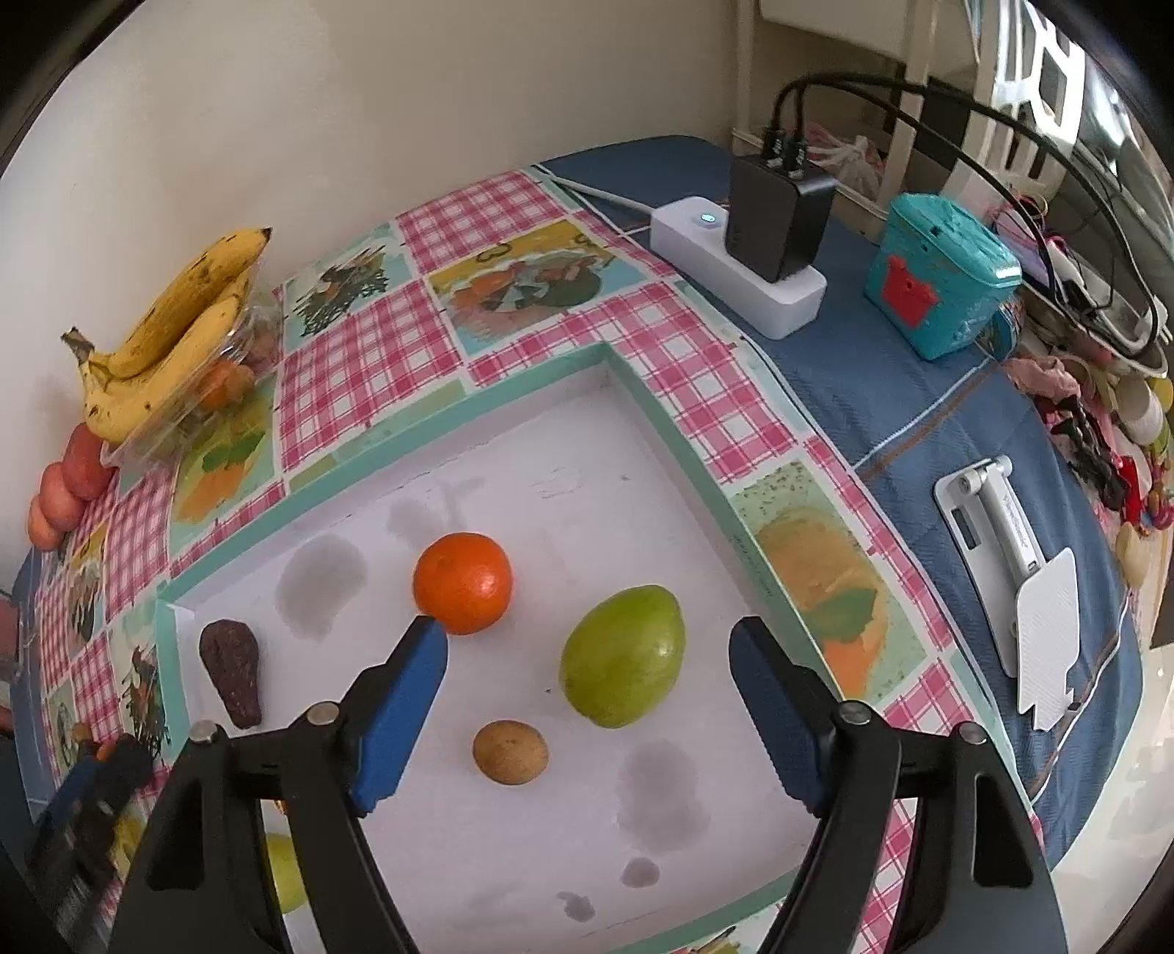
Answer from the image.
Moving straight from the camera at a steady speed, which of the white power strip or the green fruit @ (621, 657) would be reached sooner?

The green fruit

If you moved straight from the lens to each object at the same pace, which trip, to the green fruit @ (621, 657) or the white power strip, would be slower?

The white power strip

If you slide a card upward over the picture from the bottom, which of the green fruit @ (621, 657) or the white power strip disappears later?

The white power strip

